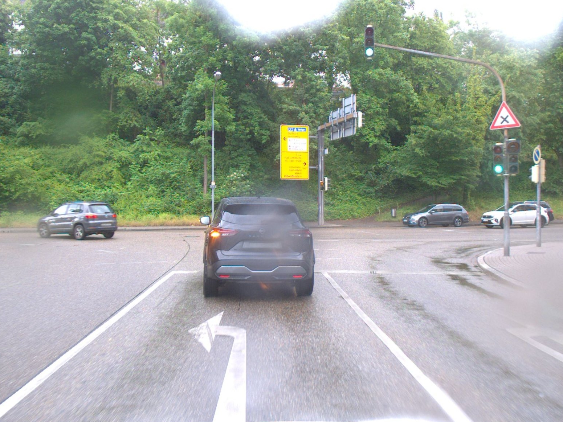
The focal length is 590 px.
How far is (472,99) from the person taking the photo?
4583 centimetres

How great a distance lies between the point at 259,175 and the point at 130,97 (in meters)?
16.5

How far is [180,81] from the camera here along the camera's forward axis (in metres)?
50.3

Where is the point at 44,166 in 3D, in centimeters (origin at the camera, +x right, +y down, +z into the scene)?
(-1808, -327, 4454)

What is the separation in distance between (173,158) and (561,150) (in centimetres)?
3275

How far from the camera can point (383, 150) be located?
4857cm

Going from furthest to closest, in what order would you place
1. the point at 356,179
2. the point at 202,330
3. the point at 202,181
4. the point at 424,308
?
the point at 356,179 → the point at 202,181 → the point at 424,308 → the point at 202,330

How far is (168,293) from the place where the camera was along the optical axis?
10128 millimetres

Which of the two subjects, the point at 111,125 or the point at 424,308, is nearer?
the point at 424,308

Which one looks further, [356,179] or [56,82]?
[56,82]

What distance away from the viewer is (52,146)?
5049 centimetres

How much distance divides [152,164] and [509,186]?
30476 millimetres

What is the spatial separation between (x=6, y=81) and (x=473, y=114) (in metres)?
41.0

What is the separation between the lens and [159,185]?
144ft

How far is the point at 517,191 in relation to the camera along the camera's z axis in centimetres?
5188

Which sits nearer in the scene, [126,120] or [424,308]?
[424,308]

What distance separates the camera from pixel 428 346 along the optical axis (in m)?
6.51

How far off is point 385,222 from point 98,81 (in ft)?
99.2

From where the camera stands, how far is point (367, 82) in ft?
165

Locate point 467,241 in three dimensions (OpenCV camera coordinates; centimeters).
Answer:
(817, 128, 2577)

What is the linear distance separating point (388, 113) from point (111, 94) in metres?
26.4

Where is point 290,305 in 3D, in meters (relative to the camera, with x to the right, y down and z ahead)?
(0.13, 1.38, 8.99)

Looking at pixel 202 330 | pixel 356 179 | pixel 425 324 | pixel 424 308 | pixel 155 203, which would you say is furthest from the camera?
pixel 356 179
